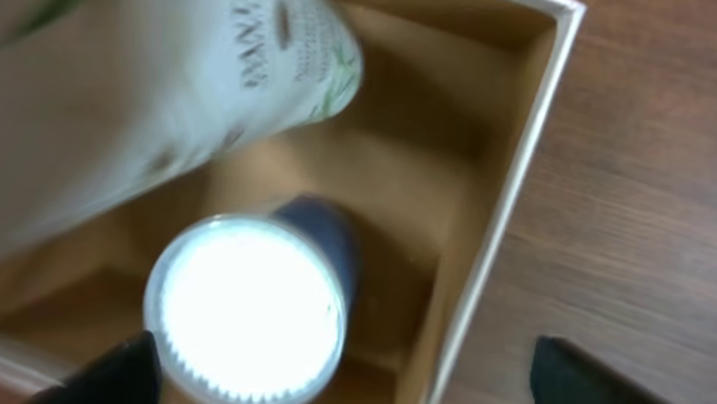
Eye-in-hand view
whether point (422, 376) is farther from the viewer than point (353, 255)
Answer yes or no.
No.
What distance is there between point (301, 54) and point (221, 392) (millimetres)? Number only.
140
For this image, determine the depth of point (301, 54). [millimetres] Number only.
128
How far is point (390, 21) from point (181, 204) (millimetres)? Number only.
151
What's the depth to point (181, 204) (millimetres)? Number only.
269
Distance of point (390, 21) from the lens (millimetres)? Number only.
236
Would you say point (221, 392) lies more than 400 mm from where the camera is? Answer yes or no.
No.
